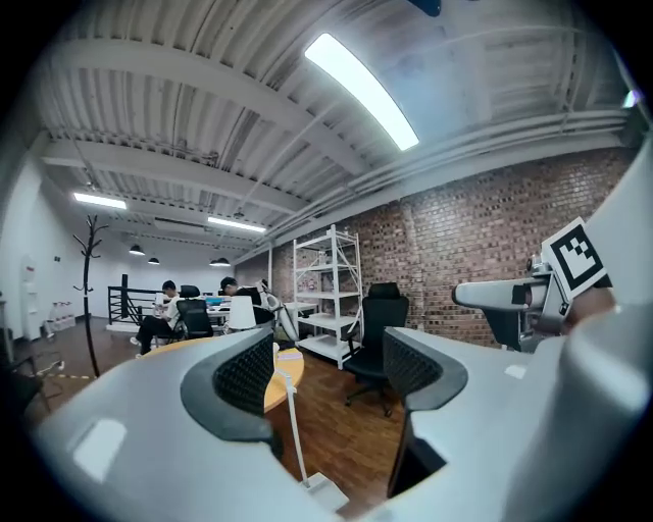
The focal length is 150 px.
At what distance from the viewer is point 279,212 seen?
3568 mm

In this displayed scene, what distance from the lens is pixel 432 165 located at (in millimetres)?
1481

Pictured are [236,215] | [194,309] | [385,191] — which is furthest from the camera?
[236,215]

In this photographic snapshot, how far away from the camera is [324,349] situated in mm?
2033

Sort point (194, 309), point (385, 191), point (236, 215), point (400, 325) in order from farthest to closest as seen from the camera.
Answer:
point (236, 215) > point (385, 191) > point (194, 309) > point (400, 325)

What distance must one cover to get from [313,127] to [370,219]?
1.517 meters

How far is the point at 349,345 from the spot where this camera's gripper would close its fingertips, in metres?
1.509

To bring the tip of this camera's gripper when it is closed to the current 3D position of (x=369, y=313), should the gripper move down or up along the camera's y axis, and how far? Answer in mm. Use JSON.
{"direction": "down", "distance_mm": 553}

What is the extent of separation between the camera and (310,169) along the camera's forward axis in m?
2.220

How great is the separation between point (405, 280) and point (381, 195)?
1347 millimetres

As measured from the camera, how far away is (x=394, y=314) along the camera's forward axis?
4.624 feet

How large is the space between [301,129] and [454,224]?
6.507ft

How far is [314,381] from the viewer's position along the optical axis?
1.482 m

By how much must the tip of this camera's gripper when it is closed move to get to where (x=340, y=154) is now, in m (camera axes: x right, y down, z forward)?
(0.131, -1.255, 1.488)

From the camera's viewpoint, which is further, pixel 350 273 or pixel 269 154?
pixel 350 273

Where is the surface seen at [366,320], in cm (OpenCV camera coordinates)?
(41.2, 68.4, 155.0)

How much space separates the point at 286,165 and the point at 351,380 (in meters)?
3.010

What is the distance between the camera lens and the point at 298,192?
9.230ft

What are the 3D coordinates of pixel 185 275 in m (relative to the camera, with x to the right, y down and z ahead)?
(-4.509, 0.593, 3.788)

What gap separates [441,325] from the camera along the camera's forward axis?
1.489 metres

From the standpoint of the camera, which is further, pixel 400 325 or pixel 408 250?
pixel 408 250

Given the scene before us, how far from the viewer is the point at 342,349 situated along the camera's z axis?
1.981 m

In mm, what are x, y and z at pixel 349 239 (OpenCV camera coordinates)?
(323, -277, 2329)

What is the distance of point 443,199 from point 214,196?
12.771ft

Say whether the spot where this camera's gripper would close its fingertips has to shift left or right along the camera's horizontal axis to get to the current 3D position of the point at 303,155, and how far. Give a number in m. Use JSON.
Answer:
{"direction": "left", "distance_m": 0.355}

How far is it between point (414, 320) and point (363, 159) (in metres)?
2.323
